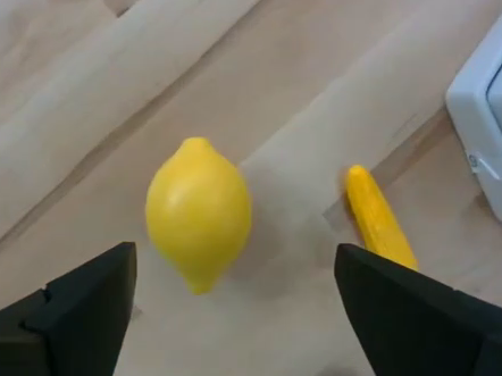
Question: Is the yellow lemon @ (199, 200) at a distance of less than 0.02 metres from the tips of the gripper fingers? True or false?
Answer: false

